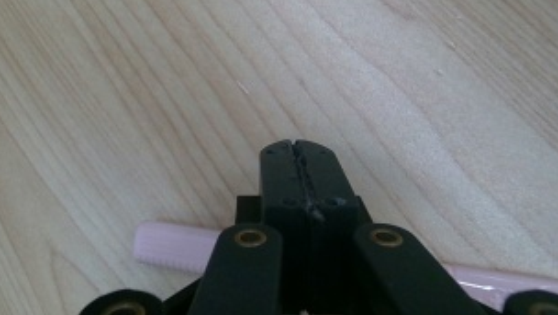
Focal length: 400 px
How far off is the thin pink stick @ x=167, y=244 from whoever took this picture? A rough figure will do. 12 cm
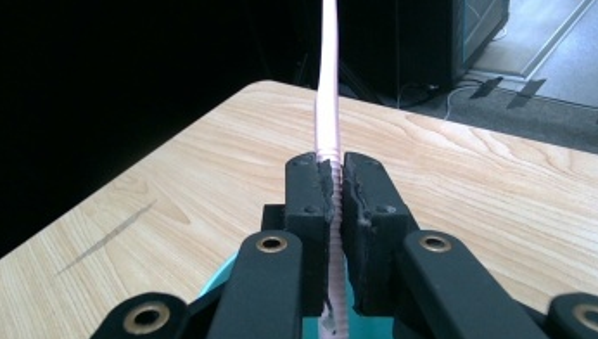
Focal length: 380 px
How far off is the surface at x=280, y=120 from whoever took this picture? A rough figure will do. 38 cm
